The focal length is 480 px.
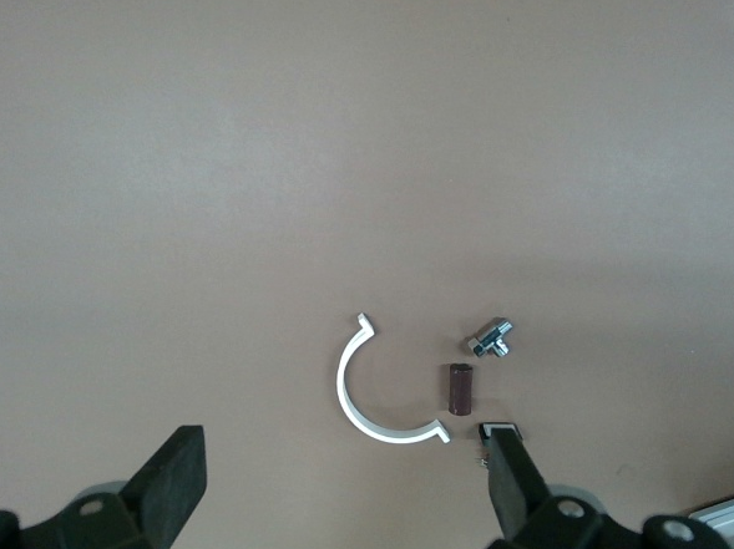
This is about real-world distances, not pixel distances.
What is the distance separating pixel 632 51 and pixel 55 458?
0.91m

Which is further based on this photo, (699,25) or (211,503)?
(211,503)

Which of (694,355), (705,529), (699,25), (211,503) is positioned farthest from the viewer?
(211,503)

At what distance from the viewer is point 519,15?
22.39 inches

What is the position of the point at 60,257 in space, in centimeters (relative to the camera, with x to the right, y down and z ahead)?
(-39.3, -2.2, 62.3)

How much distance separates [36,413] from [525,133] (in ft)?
2.41

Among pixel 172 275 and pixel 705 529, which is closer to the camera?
pixel 705 529

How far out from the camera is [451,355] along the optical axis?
628mm

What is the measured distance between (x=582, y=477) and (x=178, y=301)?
58.8 cm

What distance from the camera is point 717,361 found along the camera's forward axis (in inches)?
24.46

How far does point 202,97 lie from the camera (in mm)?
592

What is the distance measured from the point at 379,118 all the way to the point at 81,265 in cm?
42.3

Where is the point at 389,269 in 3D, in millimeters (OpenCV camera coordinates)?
(29, -6, 615)

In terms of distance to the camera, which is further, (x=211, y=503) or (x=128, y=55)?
(x=211, y=503)

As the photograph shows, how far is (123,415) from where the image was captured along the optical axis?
650 millimetres

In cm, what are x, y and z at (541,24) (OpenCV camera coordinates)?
(20.9, -30.0, 56.9)

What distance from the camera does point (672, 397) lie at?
2.064 ft

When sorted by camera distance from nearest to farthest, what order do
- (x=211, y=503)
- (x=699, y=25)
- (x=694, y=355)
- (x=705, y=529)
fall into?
(x=705, y=529)
(x=699, y=25)
(x=694, y=355)
(x=211, y=503)

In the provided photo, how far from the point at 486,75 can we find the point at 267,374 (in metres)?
0.47

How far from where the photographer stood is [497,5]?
568 millimetres

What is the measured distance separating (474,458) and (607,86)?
0.51 meters

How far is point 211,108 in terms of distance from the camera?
23.35 inches

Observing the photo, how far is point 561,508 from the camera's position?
10.5 centimetres
